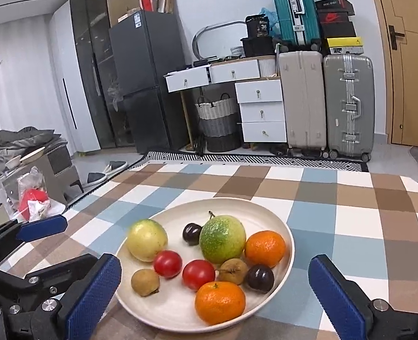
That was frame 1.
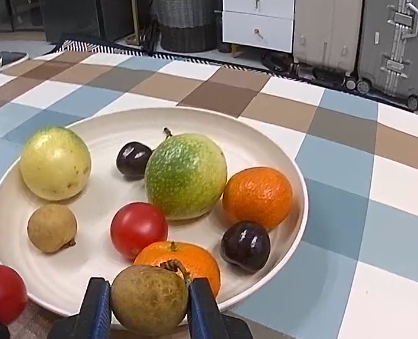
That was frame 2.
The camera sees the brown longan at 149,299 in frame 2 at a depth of 106 mm.
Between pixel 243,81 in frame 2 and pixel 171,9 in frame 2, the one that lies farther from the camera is pixel 171,9 in frame 2.
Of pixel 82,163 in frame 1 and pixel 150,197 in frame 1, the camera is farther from pixel 82,163 in frame 1.
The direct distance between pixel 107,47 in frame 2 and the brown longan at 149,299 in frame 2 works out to 2021 mm.
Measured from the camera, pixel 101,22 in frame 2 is 1900 mm away.
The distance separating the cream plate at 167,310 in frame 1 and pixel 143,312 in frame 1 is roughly 23 mm.
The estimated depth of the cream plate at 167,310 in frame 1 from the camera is 182 mm.
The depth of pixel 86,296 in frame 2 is 101 mm.
